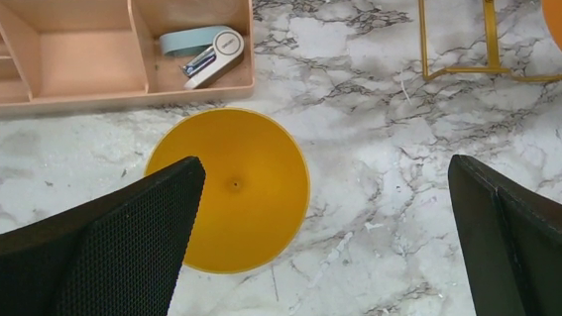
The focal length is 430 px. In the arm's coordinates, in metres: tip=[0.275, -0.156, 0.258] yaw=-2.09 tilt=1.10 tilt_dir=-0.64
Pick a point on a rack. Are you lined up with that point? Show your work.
Rack: at (31, 52)
Going straight down, the gripper lands at: (289, 180)
Error right in the image: about -0.183 m
Error up in the image: about 0.097 m
Image right, in the arm's axes = (cos(yaw), sin(yaw)) = (cos(-2.09), sin(-2.09)) = (-0.496, -0.868)
Image up, in the arm's axes = (-sin(yaw), cos(yaw)) = (0.868, -0.496)
Move = error right * image right + error up * image up = -0.183 * (-0.496, -0.868) + 0.097 * (0.868, -0.496) = (0.175, 0.111) m
Goal = tip + move = (0.275, -0.156) + (0.175, 0.111) = (0.450, -0.045) m
Length of the move = sqrt(0.175^2 + 0.111^2) = 0.207 m
Lined up (within 0.02 m)? 0.207 >= 0.02, so no
